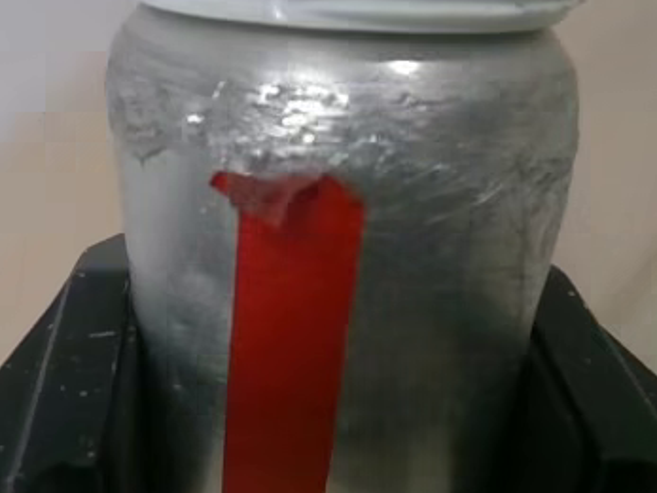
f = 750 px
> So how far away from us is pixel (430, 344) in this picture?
2.5 inches
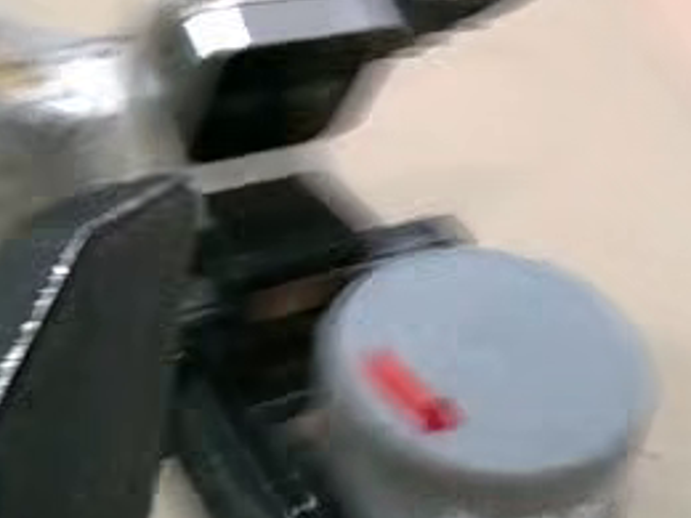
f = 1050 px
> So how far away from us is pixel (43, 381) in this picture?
2.7 inches
